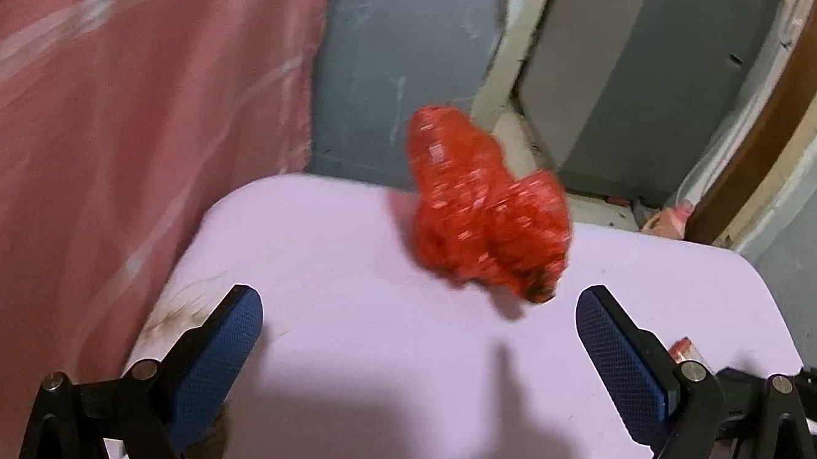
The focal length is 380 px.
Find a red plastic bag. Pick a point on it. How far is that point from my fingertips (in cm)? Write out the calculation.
Where the fingertips would meet: at (415, 280), depth ≈ 13.1 cm
Red plastic bag: at (487, 227), depth ≈ 16.0 cm
Forward = object depth − fingertip depth = 16.0 − 13.1 = 2.9 cm
Right of the fingertips ≈ 3.1 cm
Down from the fingertips ≈ -1.5 cm
Total distance = √(forward² + right² + down²) = √(2.9² + 3.1² + (-1.5)²) = 4.5 cm
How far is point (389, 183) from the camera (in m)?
0.588
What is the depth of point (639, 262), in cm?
22.2
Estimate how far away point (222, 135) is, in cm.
19.0
